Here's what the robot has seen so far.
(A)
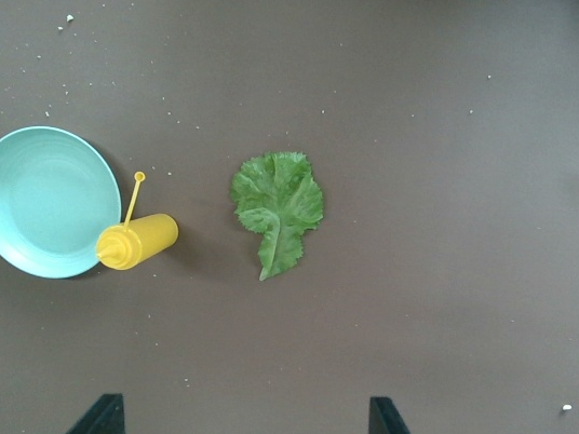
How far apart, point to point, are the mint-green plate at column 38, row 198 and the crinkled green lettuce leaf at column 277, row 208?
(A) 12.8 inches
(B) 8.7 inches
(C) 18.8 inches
A
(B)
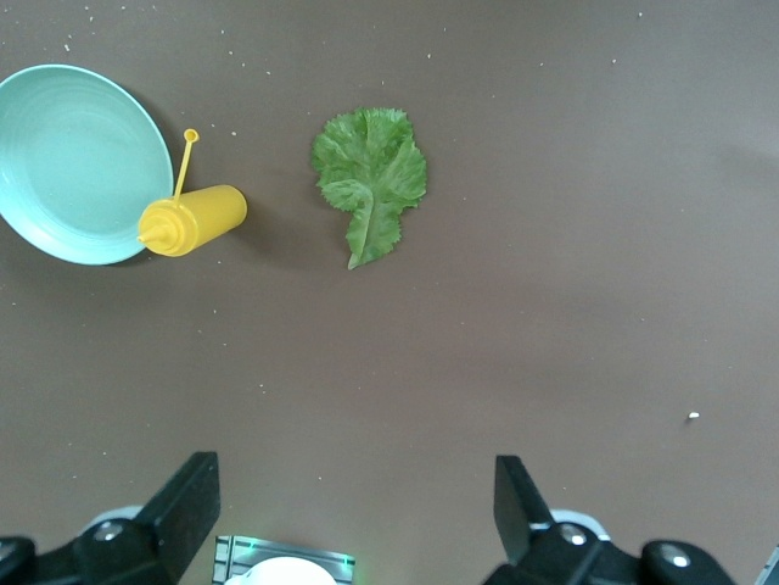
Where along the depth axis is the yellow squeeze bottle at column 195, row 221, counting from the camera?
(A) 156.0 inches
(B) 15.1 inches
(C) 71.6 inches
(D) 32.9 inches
B
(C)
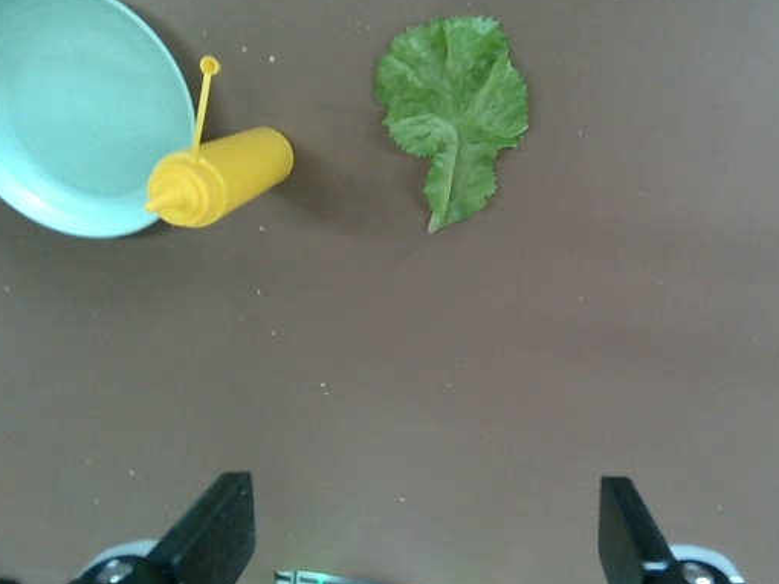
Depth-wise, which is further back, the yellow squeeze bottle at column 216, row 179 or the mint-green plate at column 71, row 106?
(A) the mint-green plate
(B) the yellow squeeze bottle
A
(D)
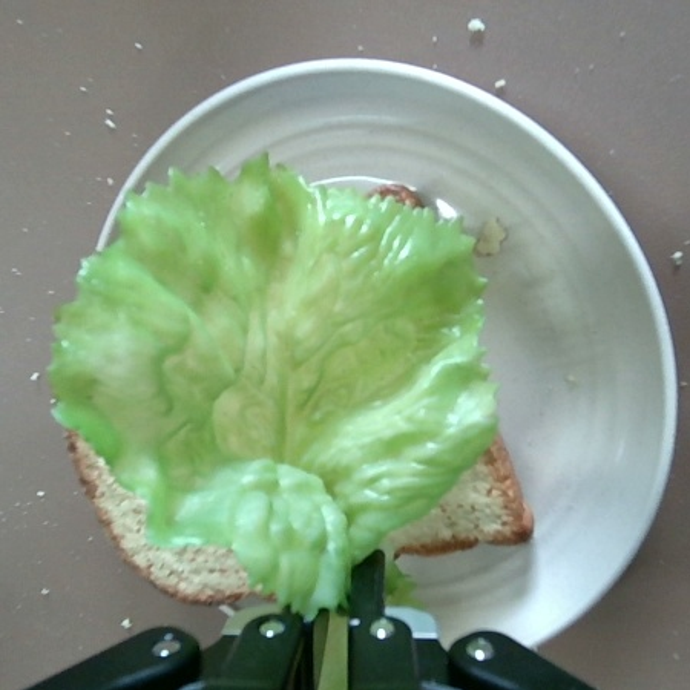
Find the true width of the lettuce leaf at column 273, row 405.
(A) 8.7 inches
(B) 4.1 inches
B
